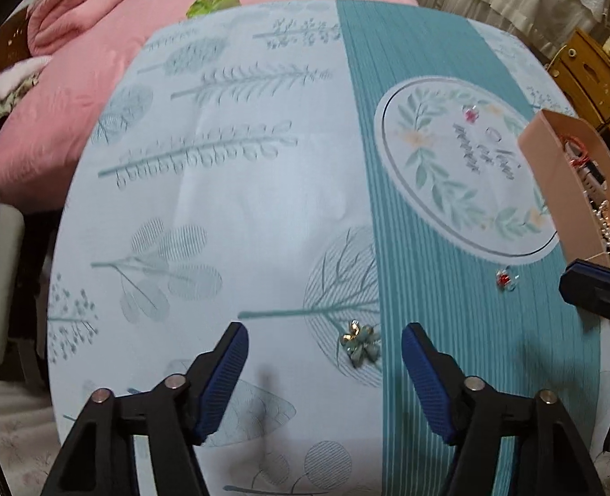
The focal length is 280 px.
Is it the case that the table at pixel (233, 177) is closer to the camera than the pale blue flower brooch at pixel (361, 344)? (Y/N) N
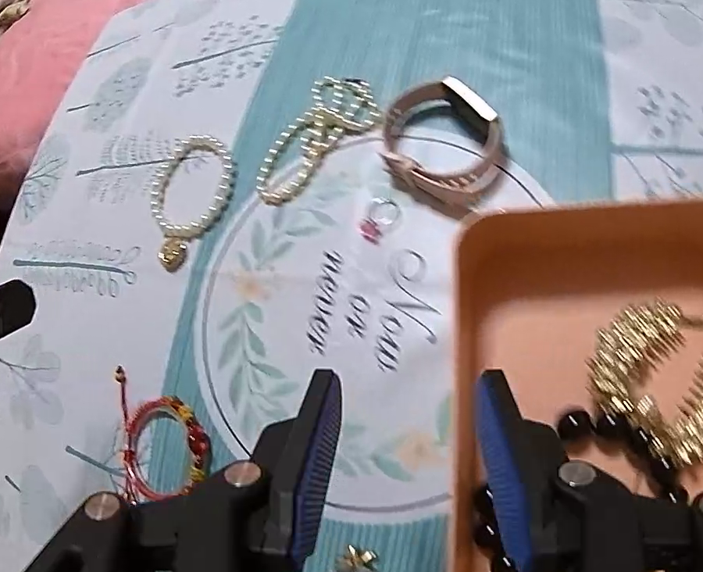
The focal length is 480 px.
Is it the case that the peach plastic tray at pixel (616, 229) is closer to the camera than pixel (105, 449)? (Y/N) Y
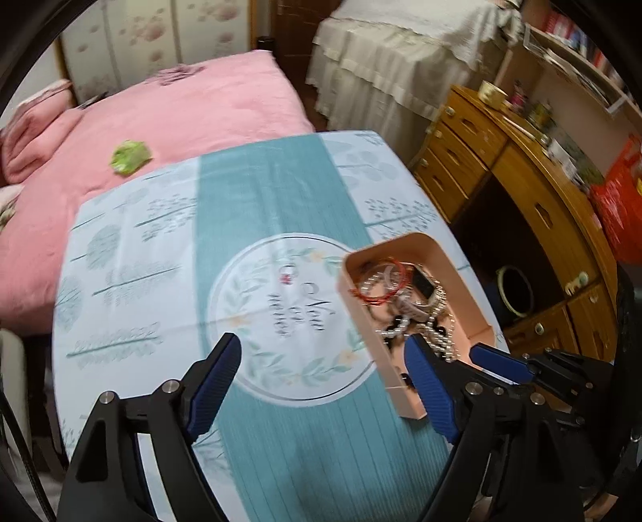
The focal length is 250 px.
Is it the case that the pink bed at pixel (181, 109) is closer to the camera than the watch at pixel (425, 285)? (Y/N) N
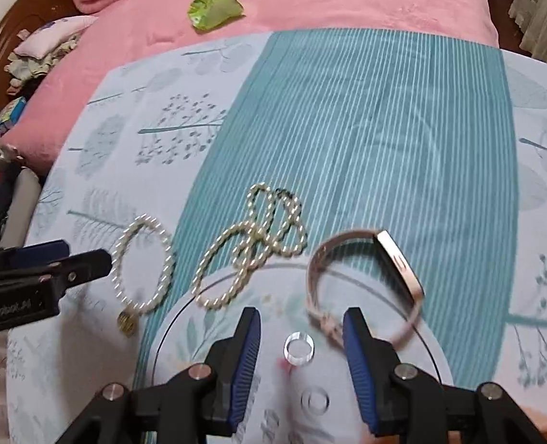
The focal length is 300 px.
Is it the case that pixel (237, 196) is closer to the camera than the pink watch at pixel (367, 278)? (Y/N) N
